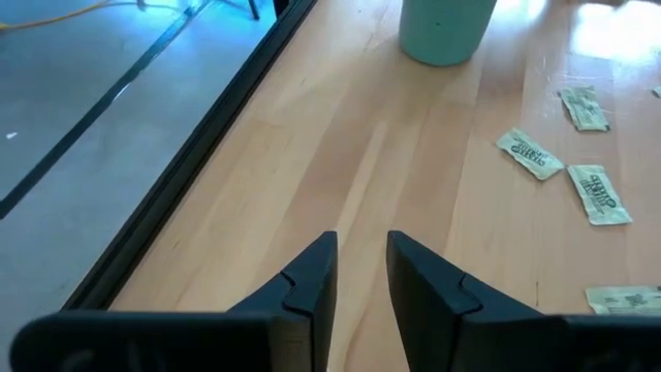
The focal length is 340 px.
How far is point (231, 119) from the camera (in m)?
0.37
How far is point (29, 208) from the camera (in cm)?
135.4
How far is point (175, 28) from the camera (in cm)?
195.3
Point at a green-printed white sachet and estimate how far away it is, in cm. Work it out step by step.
Position in the image: (606, 212)
Edges: (580, 165), (612, 223)
Apparent span = √((612 − 580)² + (223 − 165)²) = 66 px
Physical span ≈ 6.0 cm
Distance from the camera = focal length × physical span / apparent span = 340 × 6.0 / 66 = 30.9 cm
